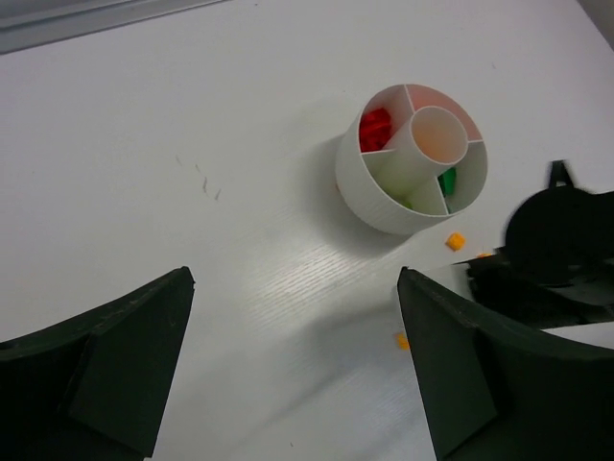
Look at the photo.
What's the along-axis gap between the gripper tips and the small block at (455, 240) (inches)? Answer in a sentence.
The small block at (455, 240) lies ahead of the gripper tips, along the gripper axis, by 7.9 inches.

how much do we shift the wrist sideways to center the fingers on the small block at (455, 240)
Answer in inches. Answer in a sentence.
The sideways correction needed to align the end effector with the small block at (455, 240) is 7.2 inches right.

